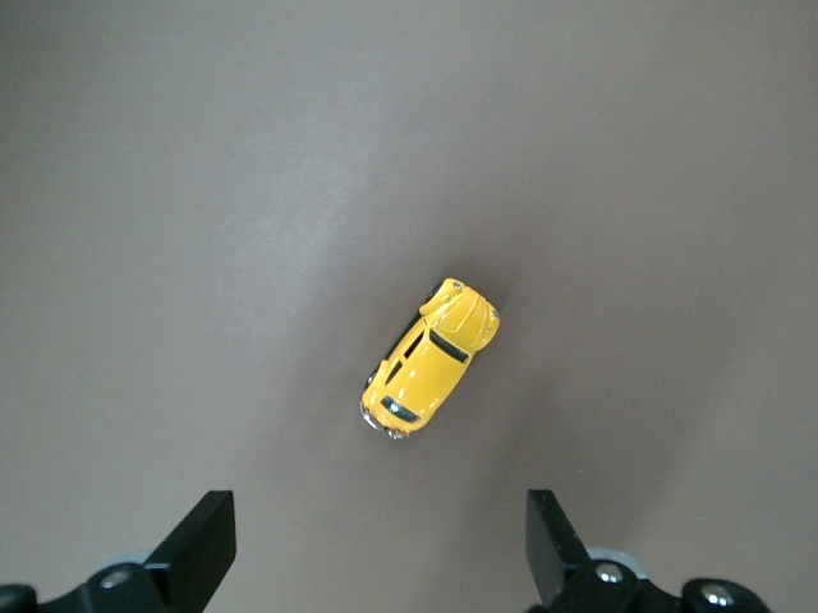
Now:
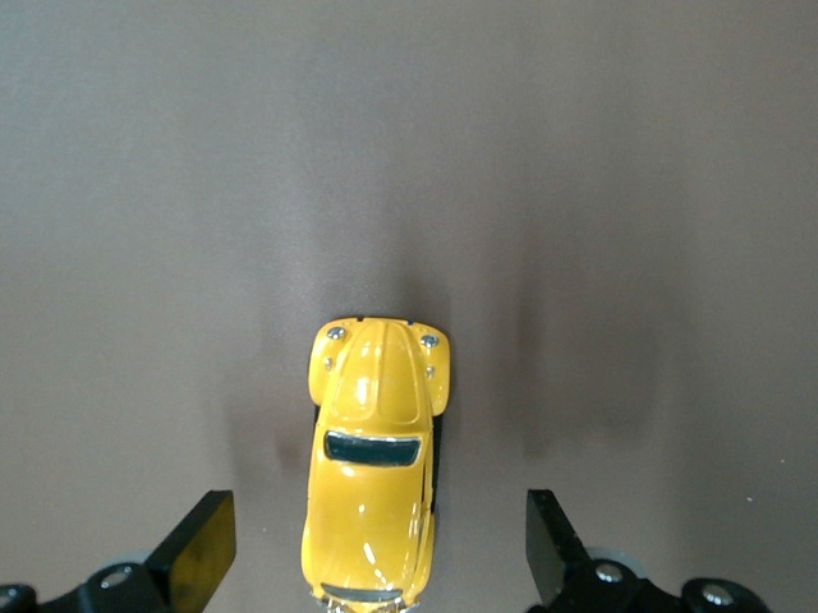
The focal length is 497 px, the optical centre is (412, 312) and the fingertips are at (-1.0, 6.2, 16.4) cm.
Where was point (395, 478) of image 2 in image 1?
[452, 365]
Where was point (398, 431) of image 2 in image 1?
[461, 346]
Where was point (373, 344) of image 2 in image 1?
[471, 302]
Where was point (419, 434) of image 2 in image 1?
[469, 353]
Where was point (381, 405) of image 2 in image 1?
[461, 331]
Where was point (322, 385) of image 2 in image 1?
[437, 306]
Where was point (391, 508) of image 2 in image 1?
[443, 379]
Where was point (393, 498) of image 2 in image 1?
[446, 374]
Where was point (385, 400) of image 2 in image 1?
[464, 329]
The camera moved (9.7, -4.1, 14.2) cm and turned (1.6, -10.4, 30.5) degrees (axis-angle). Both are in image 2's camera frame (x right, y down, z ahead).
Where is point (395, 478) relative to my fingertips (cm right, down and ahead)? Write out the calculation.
Same point in image 1: (452, 365)
Lens distortion: small
Corrected for the turn = (452, 365) rotated by (-1.6, 10.4, -30.5) degrees = (567, 328)
Disparity in x = 567 - 395 = 172 px
Pixels from centre = 567 - 412 = 155 px
Depth = (focal length * move right - pixels from centre * move ahead) / disparity = (497 * 9.7 - 155 * 14.2) / 172 = (4820.9 - 2201) / 172 = 2619.9 / 172 = 15.2 cm
Right of the camera = (x - centre x) * depth / focal length = (395 - 412) * 15.2 / 497 = -0.5 cm
Down from the camera = (y - centre y) * depth / focal length = (478 - 312) * 15.2 / 497 = 5.1 cm
Offset = (right, down, depth) - fingertips = (-0.5, 5.1, 15.2) - (-1.0, 6.2, 16.4) = (0.5, -1.1, -1.2) cm
Is that point where the fingertips would close? maybe
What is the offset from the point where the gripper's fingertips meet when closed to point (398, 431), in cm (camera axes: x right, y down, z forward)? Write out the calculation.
Same point in image 1: (461, 346)
Lens distortion: small
Corrected for the turn = (461, 346) rotated by (-1.6, 10.4, -30.5) degrees = (565, 306)
Disparity in x = 565 - 398 = 167 px
Pixels from centre = 565 - 412 = 153 px
Depth = (focal length * move right - pixels from centre * move ahead) / disparity = (497 * 9.7 - 153 * 14.2) / 167 = (4820.9 - 2172.6) / 167 = 2648.3 / 167 = 15.9 cm
Right of the camera = (x - centre x) * depth / focal length = (398 - 412) * 15.9 / 497 = -0.4 cm
Down from the camera = (y - centre y) * depth / focal length = (431 - 312) * 15.9 / 497 = 3.8 cm
Offset = (right, down, depth) - fingertips = (-0.4, 3.8, 15.9) - (-1.0, 6.2, 16.4) = (0.6, -2.4, -0.5) cm
Is that point where the fingertips would close? no
